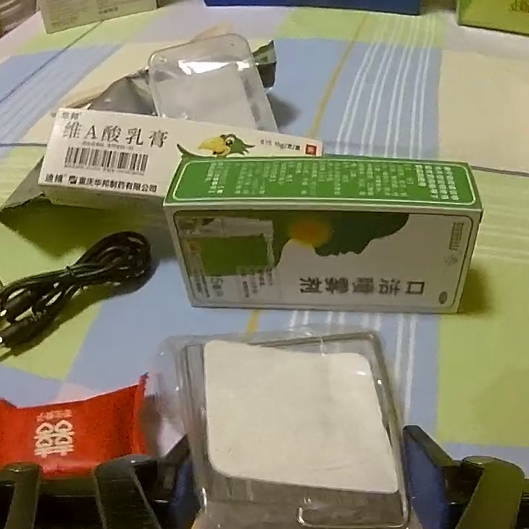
### Should a centred tool travel towards or away from the right side of the frame to grab the red candy packet seen at [68, 438]?
away from

### Relative to the green medicine box seen at [376, 234], is the camera's pointing error a rightward one?
no

